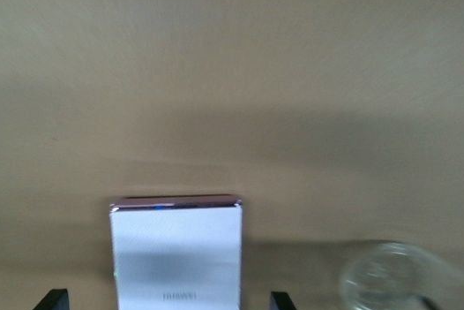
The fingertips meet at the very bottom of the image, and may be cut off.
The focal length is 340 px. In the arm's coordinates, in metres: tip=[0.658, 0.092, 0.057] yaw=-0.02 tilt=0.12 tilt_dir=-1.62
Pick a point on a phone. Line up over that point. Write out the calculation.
Phone: pixel (176, 267)
Going straight down, the gripper lands at: (177, 256)
Gap right in the picture ≈ 0.000 m
Gap up in the picture ≈ -0.007 m
Picture right, in the arm's axes = (cos(yaw), sin(yaw)) = (cos(-0.02), sin(-0.02)) = (1.000, -0.020)
Picture up, in the arm's axes = (-sin(yaw), cos(yaw)) = (0.020, 1.000)
Move = gap right · picture right + gap up · picture up = 0.000 · (1.000, -0.020) + (-0.007) · (0.020, 1.000) = (0.000, -0.007) m
Goal = tip + move = (0.658, 0.092) + (0.000, -0.007) = (0.658, 0.085) m
Length of the move = √(0.000² + (-0.007)²) = 0.007 m
Lined up before the move (within 0.02 m)? 0.007 < 0.02, so yes
